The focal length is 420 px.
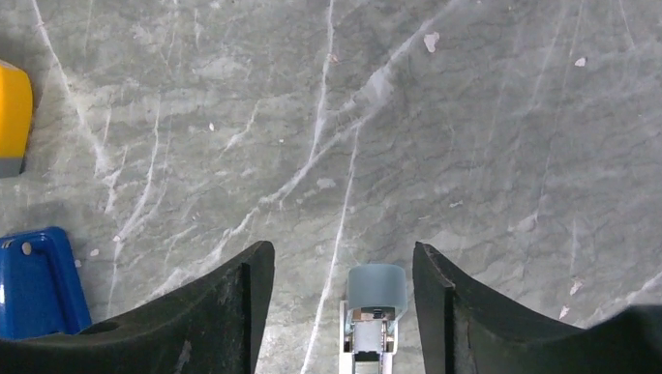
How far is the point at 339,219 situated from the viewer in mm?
213

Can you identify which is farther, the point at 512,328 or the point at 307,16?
the point at 307,16

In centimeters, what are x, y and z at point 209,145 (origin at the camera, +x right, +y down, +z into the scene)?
(-5.9, -2.0, 21.2)

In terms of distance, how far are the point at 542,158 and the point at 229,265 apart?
0.166 metres

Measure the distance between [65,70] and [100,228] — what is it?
78 millimetres

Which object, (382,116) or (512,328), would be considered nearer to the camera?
(512,328)

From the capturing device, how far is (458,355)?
0.265 ft

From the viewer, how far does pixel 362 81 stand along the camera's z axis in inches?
8.18

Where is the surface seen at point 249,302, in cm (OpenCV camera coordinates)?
(-2.3, 3.3, 12.1)

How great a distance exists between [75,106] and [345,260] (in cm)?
15.2

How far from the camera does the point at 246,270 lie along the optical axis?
0.120m

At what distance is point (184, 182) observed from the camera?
8.41 inches

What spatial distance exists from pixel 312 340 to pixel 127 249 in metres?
0.105

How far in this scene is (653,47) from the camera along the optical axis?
203 mm

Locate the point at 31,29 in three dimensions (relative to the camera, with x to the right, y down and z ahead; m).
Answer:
(-0.141, -0.074, 0.209)

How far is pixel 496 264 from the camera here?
213mm

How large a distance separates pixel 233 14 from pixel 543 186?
176 millimetres

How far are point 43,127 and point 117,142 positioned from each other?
0.119 feet

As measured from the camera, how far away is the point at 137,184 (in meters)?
0.214

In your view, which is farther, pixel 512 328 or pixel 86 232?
pixel 86 232

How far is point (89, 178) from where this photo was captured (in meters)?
0.215
